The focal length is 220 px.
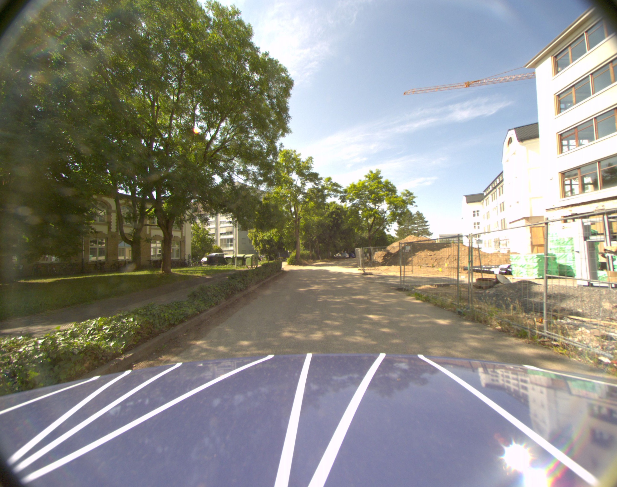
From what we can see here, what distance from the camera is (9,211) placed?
775 centimetres

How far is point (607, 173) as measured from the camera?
21.4 meters

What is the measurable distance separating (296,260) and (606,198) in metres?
27.7

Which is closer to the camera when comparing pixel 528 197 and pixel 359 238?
pixel 528 197

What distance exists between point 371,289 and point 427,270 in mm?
10156

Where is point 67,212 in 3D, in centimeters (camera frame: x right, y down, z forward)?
(-1076, -149, 962)

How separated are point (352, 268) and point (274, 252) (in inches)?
873

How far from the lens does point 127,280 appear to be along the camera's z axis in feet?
39.0

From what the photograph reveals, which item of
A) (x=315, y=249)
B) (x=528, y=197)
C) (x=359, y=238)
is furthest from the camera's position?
(x=359, y=238)

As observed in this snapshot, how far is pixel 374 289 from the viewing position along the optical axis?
10.2 meters

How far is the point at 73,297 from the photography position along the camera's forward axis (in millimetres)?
7536

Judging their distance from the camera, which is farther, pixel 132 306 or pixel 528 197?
pixel 528 197

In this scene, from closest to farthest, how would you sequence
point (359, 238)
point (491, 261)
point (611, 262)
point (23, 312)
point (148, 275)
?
point (23, 312), point (611, 262), point (148, 275), point (491, 261), point (359, 238)

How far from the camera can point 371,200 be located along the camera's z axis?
987 inches

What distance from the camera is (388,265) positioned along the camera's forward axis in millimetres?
24364

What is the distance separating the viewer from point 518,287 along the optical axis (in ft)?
23.2

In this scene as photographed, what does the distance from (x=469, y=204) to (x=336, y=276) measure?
75895 mm

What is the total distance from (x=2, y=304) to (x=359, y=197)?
2612 centimetres

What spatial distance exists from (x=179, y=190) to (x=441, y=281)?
13.4m

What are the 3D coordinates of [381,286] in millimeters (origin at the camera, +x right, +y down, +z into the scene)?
(3699, 2085, 11198)

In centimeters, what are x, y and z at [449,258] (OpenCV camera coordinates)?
(1328, 120, 2054)

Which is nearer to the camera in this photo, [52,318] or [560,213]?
[52,318]

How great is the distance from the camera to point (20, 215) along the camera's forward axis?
7808mm
